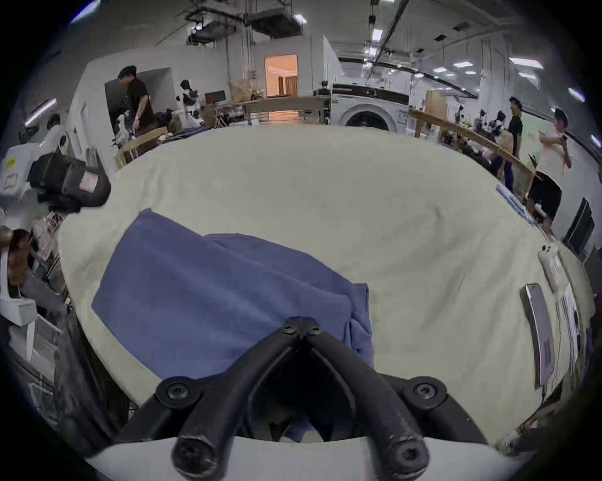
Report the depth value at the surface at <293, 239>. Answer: ~18.7 cm
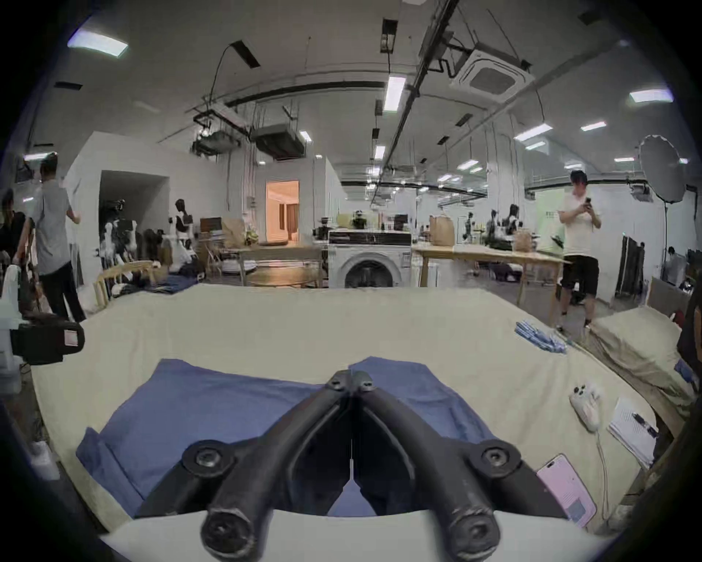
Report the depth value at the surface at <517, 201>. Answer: ~462.6 cm
